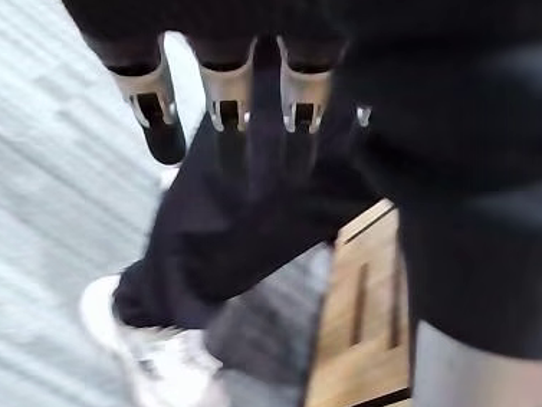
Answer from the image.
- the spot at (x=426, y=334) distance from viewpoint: 10 cm.
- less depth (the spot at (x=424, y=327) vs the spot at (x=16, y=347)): The spot at (x=424, y=327).
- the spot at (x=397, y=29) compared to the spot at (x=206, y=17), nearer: The spot at (x=397, y=29).
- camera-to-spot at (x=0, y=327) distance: 64 cm.
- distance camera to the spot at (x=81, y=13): 8 cm.
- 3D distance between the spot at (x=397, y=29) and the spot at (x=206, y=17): 3 cm.
